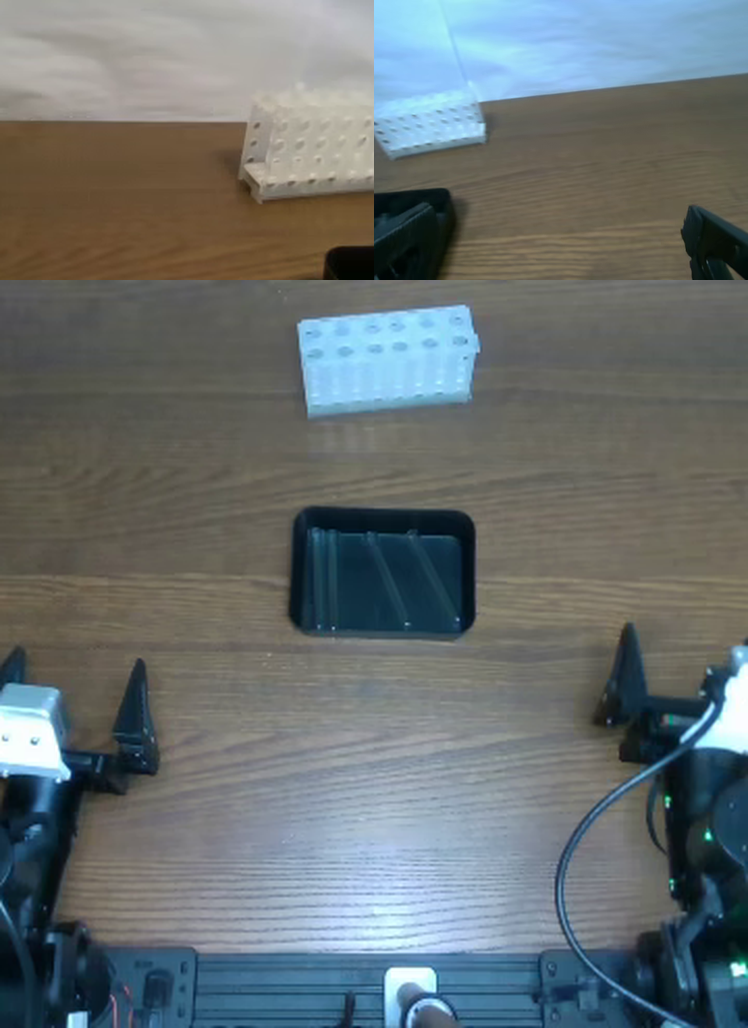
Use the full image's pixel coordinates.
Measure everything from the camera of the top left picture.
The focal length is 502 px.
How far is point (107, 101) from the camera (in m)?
0.622
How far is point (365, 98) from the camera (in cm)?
49.0
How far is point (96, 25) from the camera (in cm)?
57.3
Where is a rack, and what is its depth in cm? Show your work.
Location: (336, 144)
Endpoints: (332, 89), (340, 192)
Size in the image = sqrt((340 - 332)^2 + (192 - 89)^2) = 103 px
True size: about 10.1 cm
Distance = focal length * true size / size in the image = 502 * 10.1 / 103 = 49.2 cm
